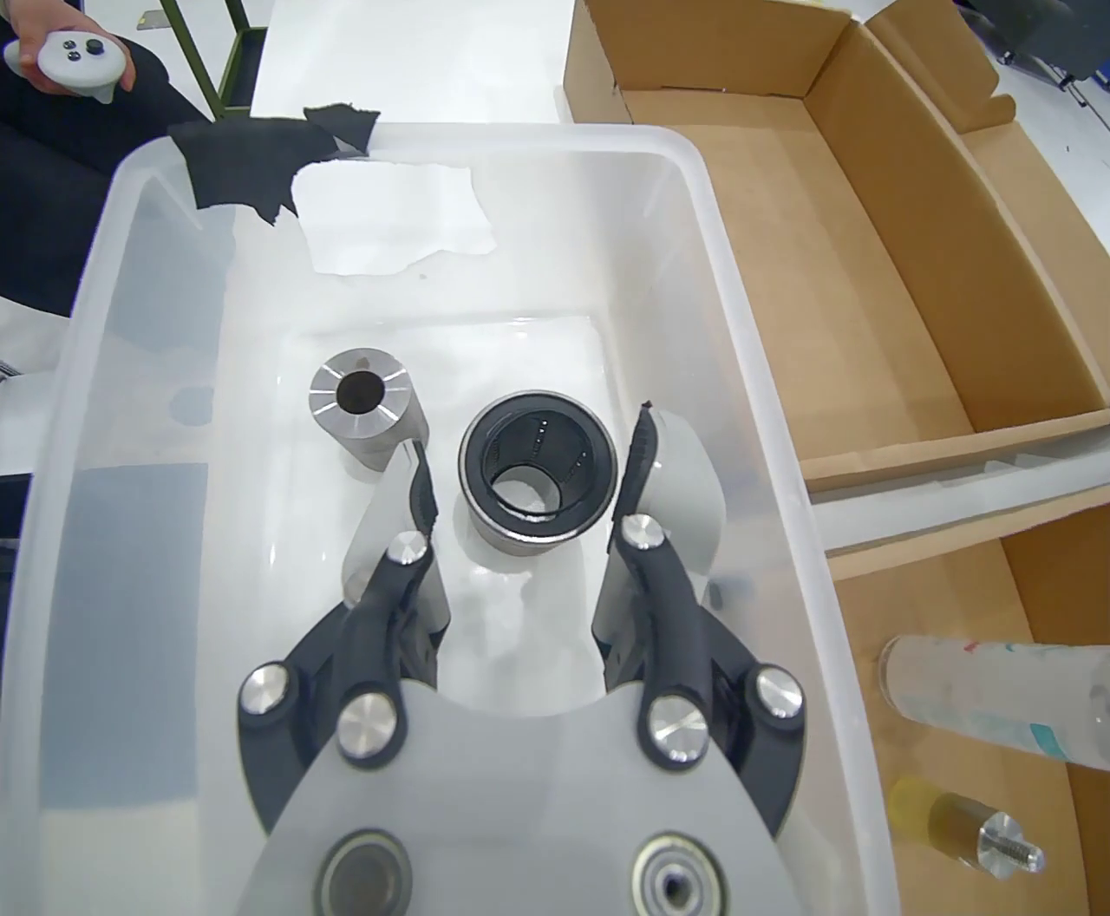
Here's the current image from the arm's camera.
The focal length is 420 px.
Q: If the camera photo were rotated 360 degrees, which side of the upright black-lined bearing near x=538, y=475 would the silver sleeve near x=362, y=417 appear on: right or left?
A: Left
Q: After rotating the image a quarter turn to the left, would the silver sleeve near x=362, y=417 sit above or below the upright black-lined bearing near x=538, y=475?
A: Below
